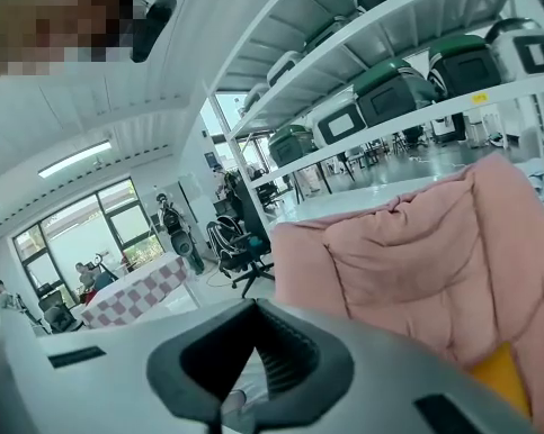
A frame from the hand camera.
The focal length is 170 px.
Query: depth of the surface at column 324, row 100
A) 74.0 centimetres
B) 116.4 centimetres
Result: B) 116.4 centimetres
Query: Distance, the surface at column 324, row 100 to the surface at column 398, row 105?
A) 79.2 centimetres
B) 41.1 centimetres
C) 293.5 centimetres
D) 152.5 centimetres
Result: A) 79.2 centimetres
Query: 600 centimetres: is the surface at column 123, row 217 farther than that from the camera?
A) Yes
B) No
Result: B) No
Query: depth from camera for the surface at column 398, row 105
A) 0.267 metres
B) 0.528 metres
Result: B) 0.528 metres
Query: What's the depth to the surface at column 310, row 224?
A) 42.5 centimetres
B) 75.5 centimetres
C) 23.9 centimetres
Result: A) 42.5 centimetres
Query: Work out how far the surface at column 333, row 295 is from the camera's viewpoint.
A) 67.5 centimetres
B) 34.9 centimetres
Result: B) 34.9 centimetres
